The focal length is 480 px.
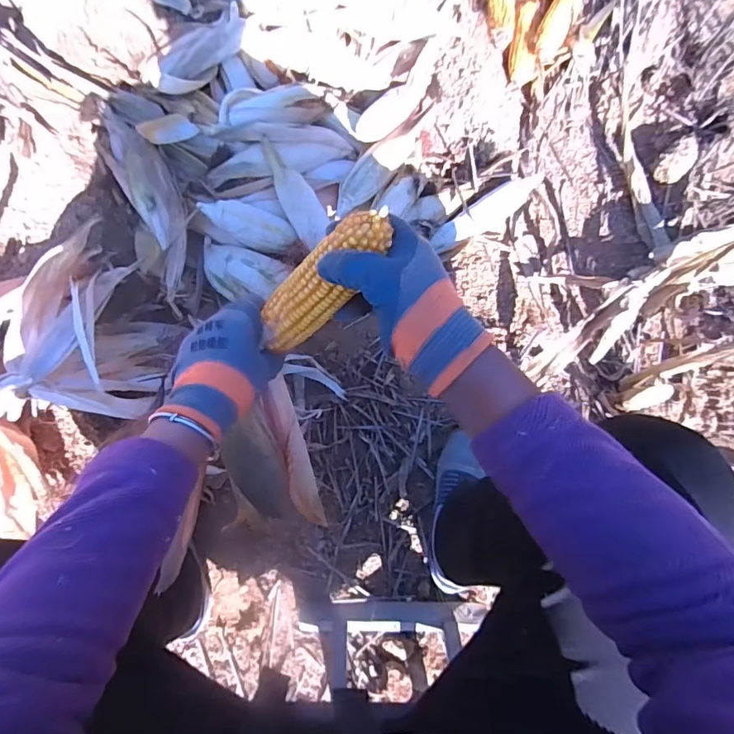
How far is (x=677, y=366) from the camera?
0.692 meters

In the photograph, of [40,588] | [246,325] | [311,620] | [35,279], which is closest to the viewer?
[40,588]

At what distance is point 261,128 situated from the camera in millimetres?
746

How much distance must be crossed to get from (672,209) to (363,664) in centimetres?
86.2

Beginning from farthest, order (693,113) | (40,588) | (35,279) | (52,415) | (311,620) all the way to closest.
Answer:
1. (693,113)
2. (311,620)
3. (52,415)
4. (35,279)
5. (40,588)

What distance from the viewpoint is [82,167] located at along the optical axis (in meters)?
0.725

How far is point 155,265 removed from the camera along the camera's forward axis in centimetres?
70.0

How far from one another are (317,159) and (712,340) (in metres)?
0.688

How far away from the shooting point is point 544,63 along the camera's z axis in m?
0.850

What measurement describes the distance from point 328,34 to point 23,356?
74.4cm

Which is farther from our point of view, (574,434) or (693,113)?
(693,113)

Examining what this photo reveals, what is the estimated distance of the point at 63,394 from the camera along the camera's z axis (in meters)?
0.603

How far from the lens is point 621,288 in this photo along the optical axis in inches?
25.25

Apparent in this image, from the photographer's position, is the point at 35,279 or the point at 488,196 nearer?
the point at 35,279

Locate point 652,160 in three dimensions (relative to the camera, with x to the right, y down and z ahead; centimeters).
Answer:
(48.7, -35.5, 83.1)

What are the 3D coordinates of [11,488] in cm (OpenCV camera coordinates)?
(-45.5, 15.3, 60.0)

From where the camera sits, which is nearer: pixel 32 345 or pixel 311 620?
pixel 32 345

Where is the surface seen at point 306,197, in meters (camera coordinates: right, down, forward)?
(-0.097, -0.266, 0.736)

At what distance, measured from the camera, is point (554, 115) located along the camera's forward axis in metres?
0.872

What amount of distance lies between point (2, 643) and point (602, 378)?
2.666ft

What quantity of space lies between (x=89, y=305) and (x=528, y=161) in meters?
0.738

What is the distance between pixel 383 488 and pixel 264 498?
338 mm

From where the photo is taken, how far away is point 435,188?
2.625 feet
